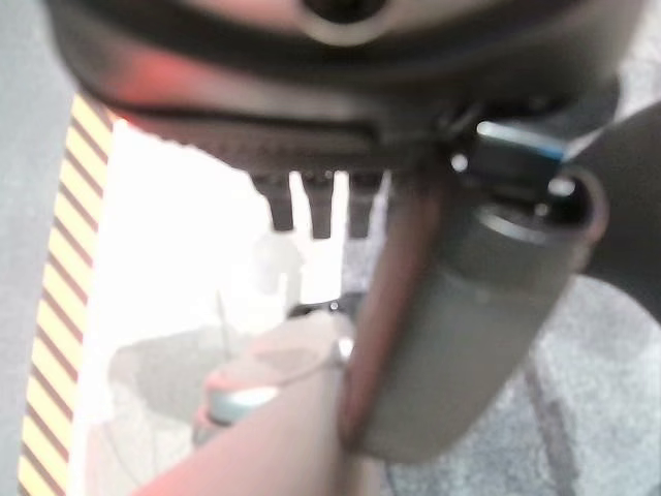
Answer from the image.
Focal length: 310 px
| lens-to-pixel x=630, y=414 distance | 53.0 cm |
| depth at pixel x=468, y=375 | 6.5 cm |
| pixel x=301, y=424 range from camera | 11.3 cm |
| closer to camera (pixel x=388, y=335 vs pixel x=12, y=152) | pixel x=388, y=335 |
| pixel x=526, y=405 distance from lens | 51.5 cm |
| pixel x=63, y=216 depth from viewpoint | 50.8 cm |
